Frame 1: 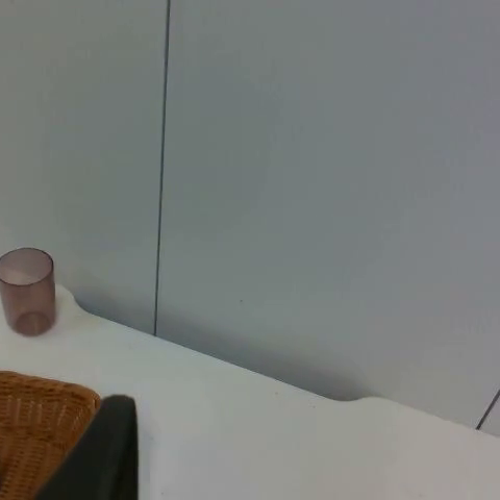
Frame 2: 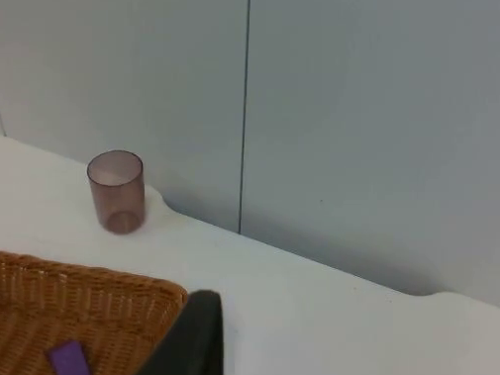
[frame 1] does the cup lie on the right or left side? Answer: Left.
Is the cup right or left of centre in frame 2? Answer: Left.
